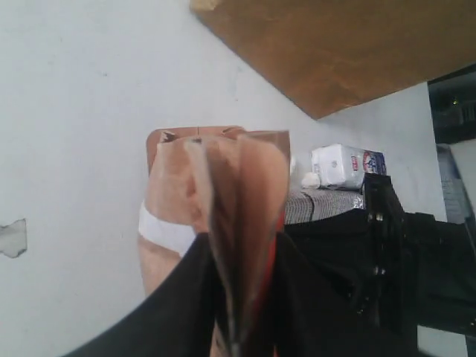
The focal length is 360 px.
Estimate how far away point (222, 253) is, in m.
0.095
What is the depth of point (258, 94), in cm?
41.8
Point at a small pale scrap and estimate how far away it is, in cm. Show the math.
Location: (13, 233)
Edge pixels: (13, 222), (13, 257)
Size in pixels = 257 − 222 = 35 px
Real size ≈ 2.1 cm
Distance = focal length × real size ÷ size in pixels = 360 × 2.1 ÷ 35 = 21.6 cm
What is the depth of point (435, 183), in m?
0.769
